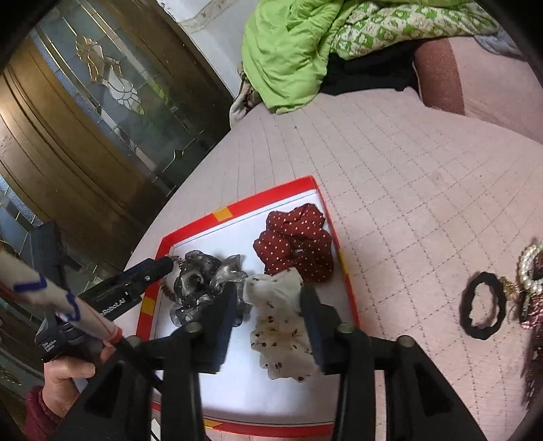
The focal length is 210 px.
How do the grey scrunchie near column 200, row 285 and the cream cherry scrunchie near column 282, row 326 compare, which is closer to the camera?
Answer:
It looks like the cream cherry scrunchie is nearer.
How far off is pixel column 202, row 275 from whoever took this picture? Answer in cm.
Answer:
Looks like 20.3 centimetres.
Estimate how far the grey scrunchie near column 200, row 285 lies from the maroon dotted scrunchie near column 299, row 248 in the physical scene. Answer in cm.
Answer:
I get 10.4 centimetres.
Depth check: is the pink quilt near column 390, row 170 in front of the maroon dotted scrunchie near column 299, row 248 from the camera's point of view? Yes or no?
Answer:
No.
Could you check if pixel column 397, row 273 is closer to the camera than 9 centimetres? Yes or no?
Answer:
No.
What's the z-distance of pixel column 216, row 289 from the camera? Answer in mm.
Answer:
Close to 191 millimetres.
